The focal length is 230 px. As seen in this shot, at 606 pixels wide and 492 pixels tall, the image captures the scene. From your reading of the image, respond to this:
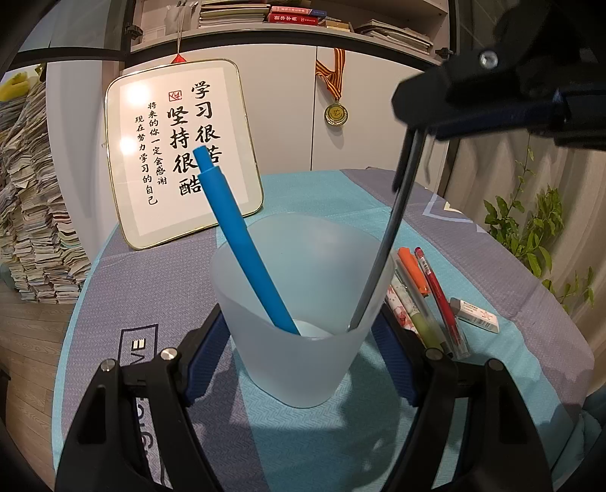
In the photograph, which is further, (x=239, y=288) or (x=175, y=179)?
(x=175, y=179)

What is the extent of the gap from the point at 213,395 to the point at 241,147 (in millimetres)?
279

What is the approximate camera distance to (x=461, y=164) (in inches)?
28.70

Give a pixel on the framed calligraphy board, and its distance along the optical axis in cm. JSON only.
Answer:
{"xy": [181, 151], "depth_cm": 23.9}

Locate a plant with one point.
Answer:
[530, 227]

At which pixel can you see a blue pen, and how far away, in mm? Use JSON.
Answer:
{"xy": [239, 242], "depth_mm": 94}

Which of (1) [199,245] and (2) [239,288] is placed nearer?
(2) [239,288]

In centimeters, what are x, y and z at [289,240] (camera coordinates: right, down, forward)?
(-0.8, -0.4, 12.9)

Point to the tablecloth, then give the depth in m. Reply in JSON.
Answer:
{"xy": [340, 197], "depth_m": 0.360}

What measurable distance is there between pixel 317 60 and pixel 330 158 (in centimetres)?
29.0

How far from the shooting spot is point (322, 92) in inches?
20.06

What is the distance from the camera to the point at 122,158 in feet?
0.652

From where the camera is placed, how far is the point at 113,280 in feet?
0.617

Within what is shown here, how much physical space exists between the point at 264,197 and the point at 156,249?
0.180 metres

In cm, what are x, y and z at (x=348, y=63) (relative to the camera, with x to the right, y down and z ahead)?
(11.7, -49.1, 46.9)

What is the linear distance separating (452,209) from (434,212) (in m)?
0.053

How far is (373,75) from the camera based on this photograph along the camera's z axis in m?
0.500

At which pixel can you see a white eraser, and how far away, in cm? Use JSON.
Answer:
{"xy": [475, 314], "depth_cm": 16.5}

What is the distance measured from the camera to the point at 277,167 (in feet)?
1.999

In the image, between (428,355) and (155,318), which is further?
(155,318)

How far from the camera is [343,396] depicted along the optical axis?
0.413 ft

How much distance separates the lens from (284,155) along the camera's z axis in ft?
1.948

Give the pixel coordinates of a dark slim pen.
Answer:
[394,223]
